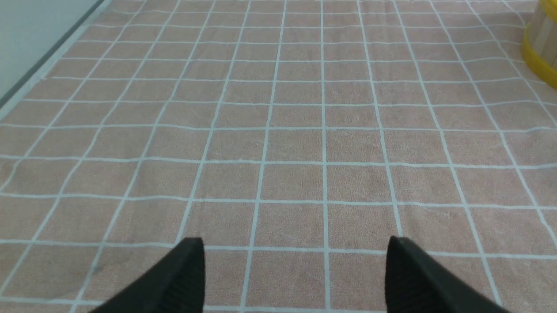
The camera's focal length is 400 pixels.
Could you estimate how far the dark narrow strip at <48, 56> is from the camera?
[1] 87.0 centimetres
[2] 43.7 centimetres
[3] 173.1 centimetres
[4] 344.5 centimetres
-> 2
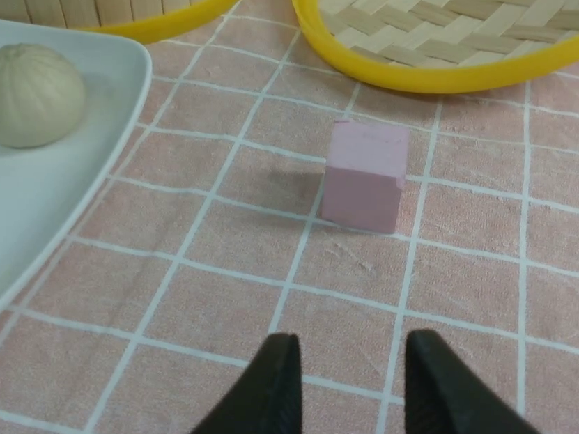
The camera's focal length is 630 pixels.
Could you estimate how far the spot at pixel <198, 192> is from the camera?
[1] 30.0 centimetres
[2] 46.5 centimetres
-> 1
